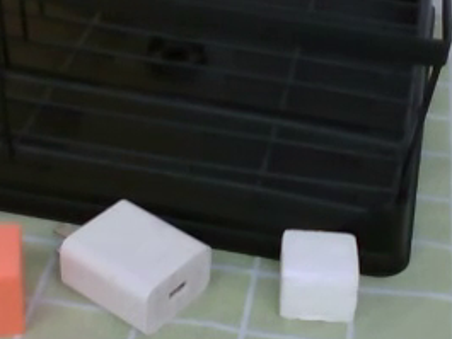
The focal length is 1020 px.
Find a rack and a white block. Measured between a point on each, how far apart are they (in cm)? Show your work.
Rack: pixel (236, 82), depth: about 60.6 cm
White block: pixel (127, 259), depth: about 47.0 cm
Offset in the image plane: about 11.1 cm
Depth offset = 60.6 - 47.0 = 13.6 cm
Distance = sqrt(offset in the image plane^2 + depth offset^2) = sqrt(11.1^2 + 13.6^2) = 17.6 cm
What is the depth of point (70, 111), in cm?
56.5
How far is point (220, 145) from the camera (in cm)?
55.9
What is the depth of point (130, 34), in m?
0.632
